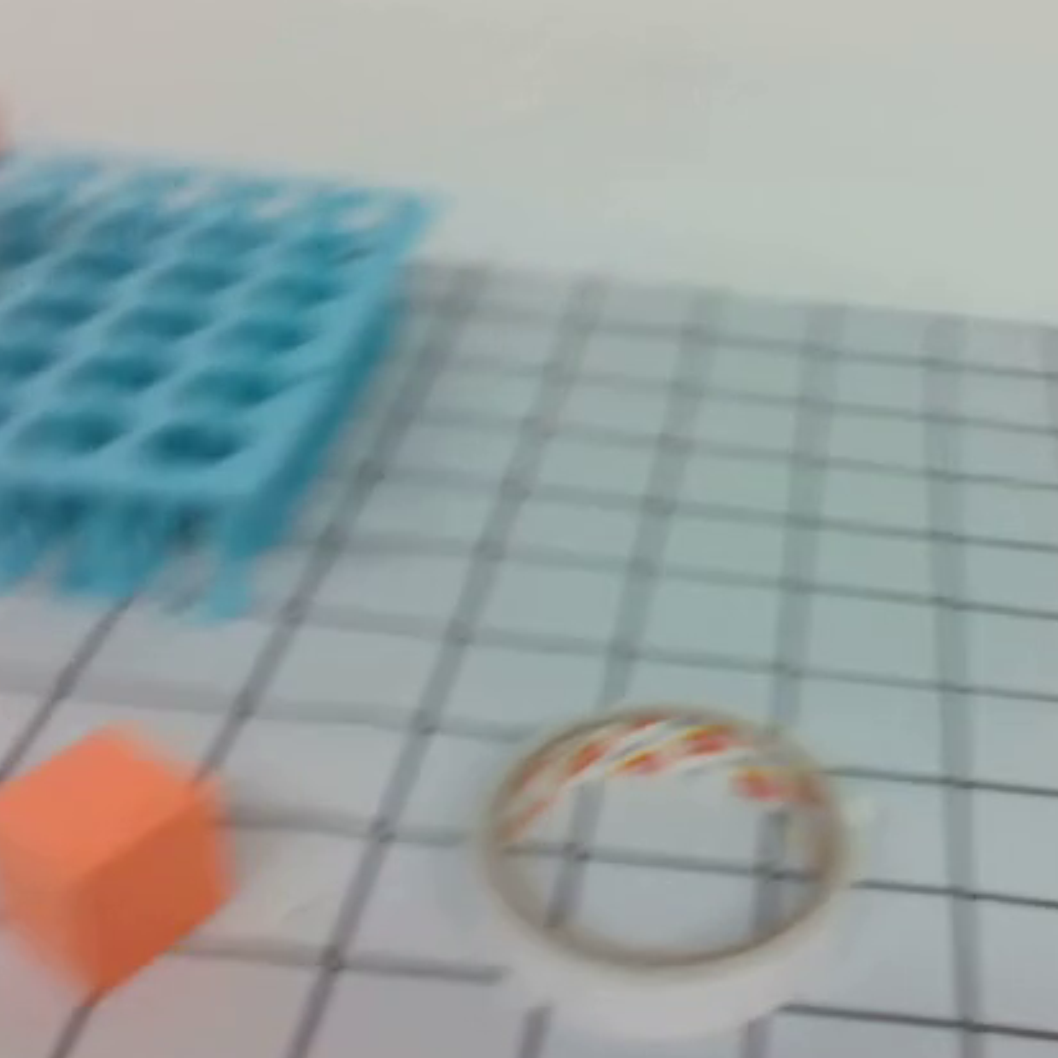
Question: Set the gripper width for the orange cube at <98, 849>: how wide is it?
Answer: 2.1 in

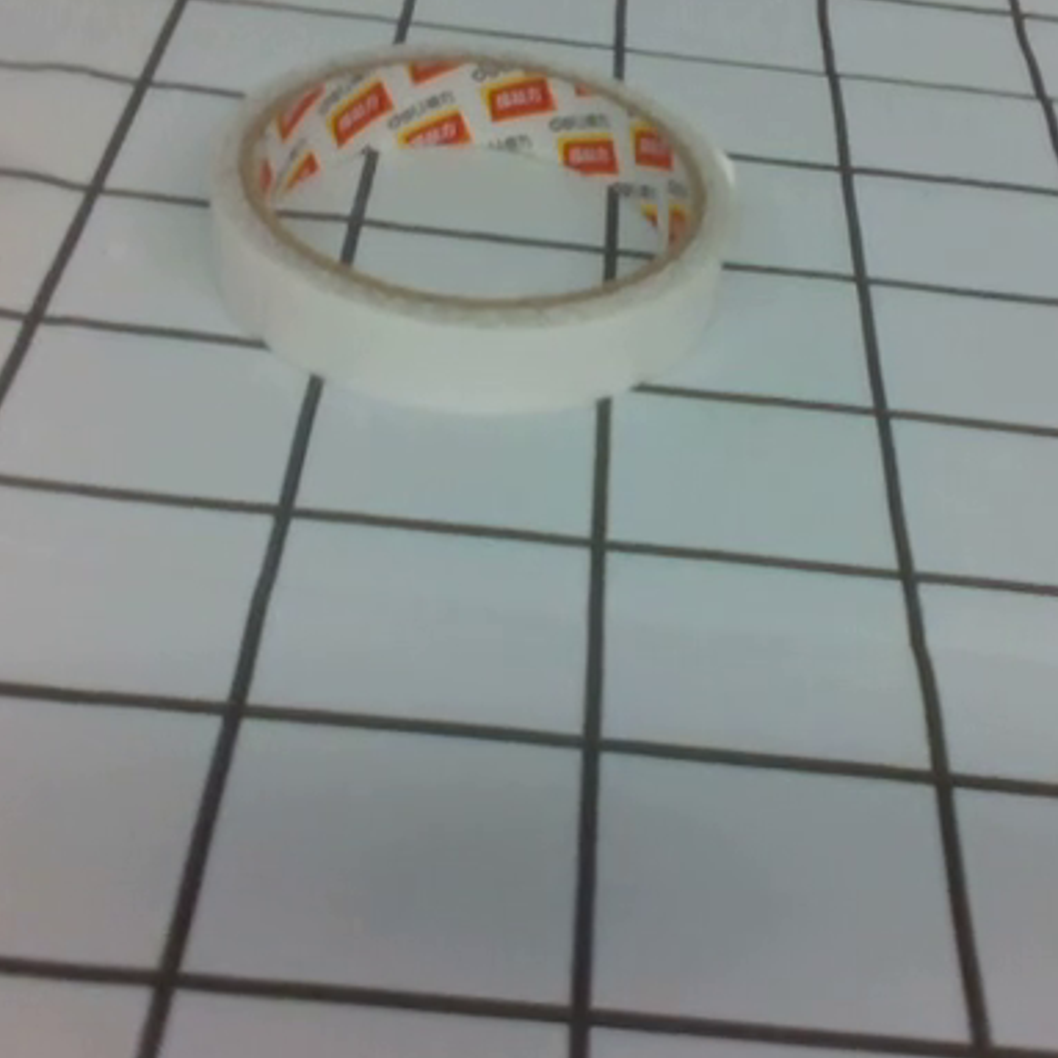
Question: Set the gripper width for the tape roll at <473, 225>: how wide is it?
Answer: 3.5 in

